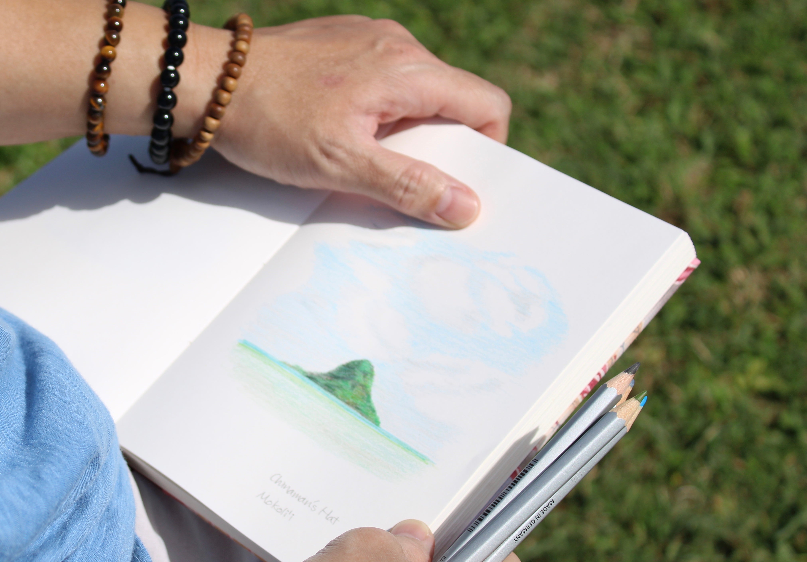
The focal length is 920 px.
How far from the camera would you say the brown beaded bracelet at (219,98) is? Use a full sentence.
Relative to the camera, the brown beaded bracelet at (219,98) sits at a depth of 381 mm.

